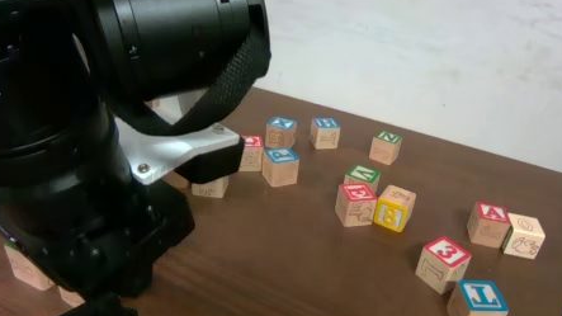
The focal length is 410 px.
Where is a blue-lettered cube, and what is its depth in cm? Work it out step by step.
Position in the image: (281, 159)
Edge pixels: (281, 147), (281, 185)
Size in the image = 185 - 147 = 38 px
True size ~ 4.1 cm
Depth = focal length * true size / size in the image = 410 * 4.1 / 38 = 44.2 cm
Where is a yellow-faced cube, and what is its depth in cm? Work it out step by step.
Position in the image: (397, 201)
Edge pixels: (388, 228), (401, 188)
Size in the image = sqrt((401 - 388)**2 + (228 - 188)**2) = 42 px
True size ~ 4.2 cm
Depth = focal length * true size / size in the image = 410 * 4.2 / 42 = 41.0 cm
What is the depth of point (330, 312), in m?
0.310
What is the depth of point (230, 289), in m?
0.316
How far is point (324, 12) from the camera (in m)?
0.604
